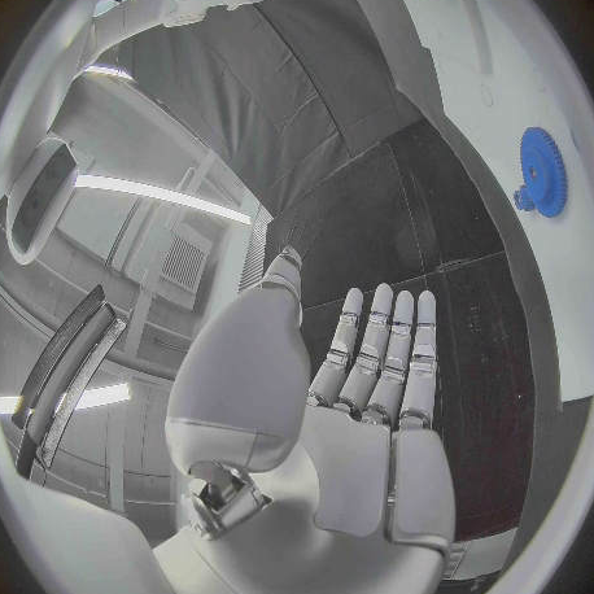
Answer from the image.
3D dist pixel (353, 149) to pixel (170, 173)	215.5 cm
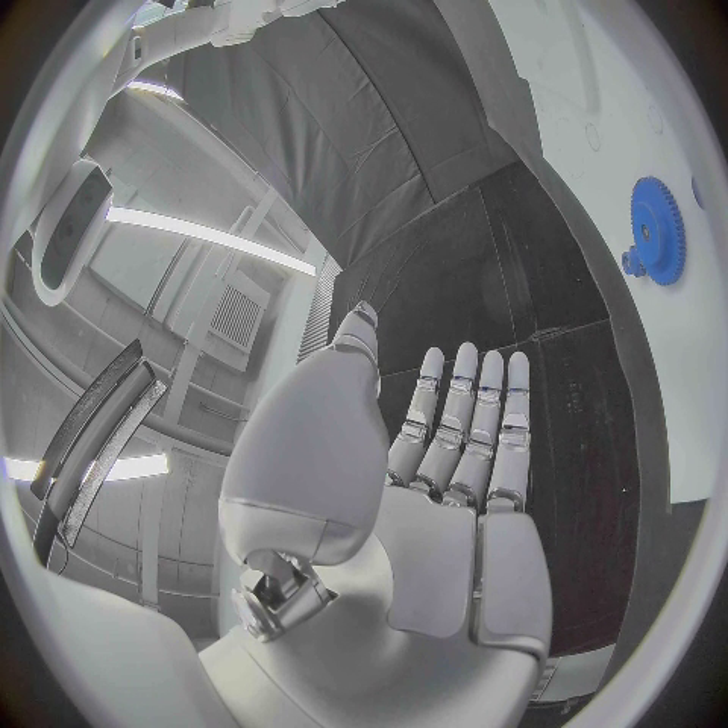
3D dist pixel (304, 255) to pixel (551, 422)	255.0 cm
